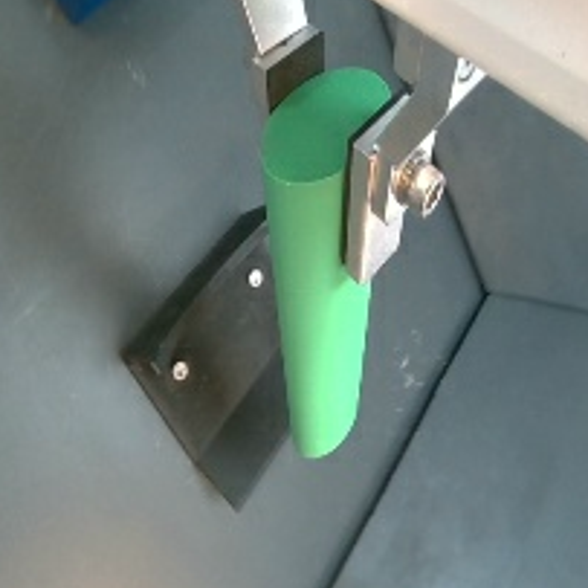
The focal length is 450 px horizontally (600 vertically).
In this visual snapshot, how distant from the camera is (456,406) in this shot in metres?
0.443

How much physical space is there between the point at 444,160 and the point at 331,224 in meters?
0.375

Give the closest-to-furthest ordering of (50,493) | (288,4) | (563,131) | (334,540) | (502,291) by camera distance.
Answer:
(288,4) < (50,493) < (334,540) < (563,131) < (502,291)

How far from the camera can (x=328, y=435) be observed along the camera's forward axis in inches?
8.55

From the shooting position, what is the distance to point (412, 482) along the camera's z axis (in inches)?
16.12

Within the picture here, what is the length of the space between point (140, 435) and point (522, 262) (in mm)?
409

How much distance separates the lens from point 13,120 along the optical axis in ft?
0.879

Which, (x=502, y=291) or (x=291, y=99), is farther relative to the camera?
(x=502, y=291)

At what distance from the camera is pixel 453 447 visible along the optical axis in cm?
42.5

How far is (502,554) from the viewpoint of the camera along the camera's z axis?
0.384m

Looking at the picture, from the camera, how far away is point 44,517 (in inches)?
10.64

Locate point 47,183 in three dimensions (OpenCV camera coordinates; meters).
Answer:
(-0.149, -0.050, 0.277)

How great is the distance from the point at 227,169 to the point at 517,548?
345 mm

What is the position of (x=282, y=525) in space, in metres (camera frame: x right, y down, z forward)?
(-0.009, 0.139, 0.359)

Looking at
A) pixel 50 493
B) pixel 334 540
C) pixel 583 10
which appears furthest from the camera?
pixel 334 540

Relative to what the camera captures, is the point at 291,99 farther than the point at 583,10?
Yes

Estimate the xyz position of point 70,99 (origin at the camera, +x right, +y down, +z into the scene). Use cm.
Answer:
(-13.9, -9.1, 28.5)

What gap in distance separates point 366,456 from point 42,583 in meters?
0.259

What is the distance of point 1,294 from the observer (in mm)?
262

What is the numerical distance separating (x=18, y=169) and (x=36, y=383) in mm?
95

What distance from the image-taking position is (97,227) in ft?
0.955

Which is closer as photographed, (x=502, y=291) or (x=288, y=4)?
(x=288, y=4)

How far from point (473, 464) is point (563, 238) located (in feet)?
0.683
